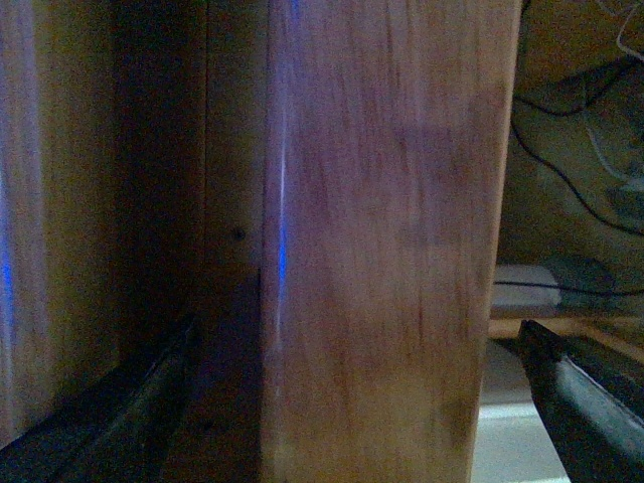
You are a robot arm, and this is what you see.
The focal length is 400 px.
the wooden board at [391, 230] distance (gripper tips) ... 3cm.
